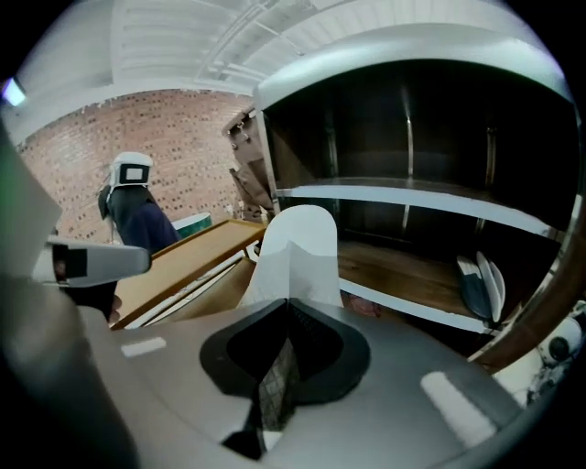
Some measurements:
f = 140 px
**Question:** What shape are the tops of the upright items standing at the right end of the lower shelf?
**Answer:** Rounded, curved

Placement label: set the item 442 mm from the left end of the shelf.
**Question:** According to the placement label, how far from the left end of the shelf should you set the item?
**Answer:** 442 mm

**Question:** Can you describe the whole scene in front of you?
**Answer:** A dark shelving unit with pale front edges stands on the right, mostly empty except for a few upright rounded items on a lower shelf. On the left, someone in dark clothes with white headgear is near a light brown panel, in front of a brick wall. Your gripper is at the bottom of the view, below a white ceiling.

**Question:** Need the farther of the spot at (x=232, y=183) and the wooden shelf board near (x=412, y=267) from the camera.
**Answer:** The spot at (x=232, y=183).

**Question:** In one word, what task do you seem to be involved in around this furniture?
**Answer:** Shelving

